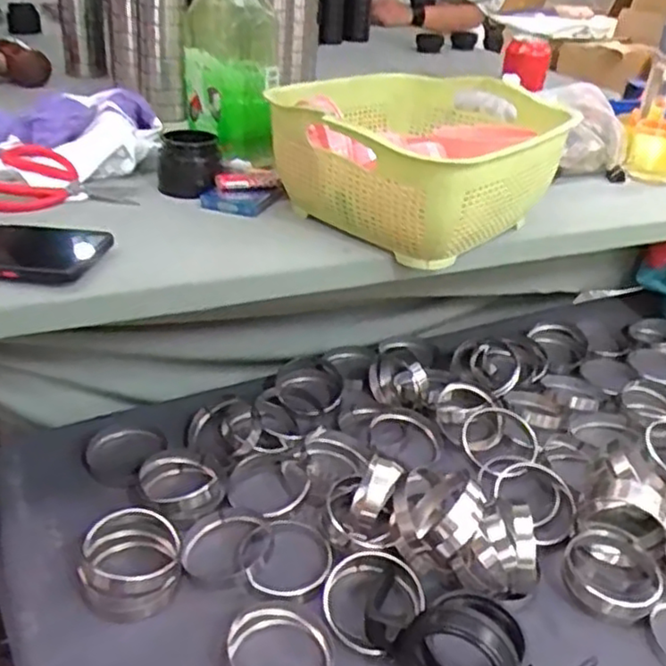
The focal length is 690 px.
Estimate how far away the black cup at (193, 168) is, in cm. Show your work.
Edges: (189, 129), (189, 199)
Physical span: about 7.3 cm
Apparent span = 199 - 129 = 70 px
Depth = focal length * physical span / apparent span = 690 * 7.3 / 70 = 72.0 cm
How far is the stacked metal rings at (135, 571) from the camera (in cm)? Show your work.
Edges: (129, 507), (128, 621)
Physical span: about 8.6 cm
Apparent span = sqrt((129 - 128)^2 + (621 - 507)^2) = 114 px
Depth = focal length * physical span / apparent span = 690 * 8.6 / 114 = 52.1 cm
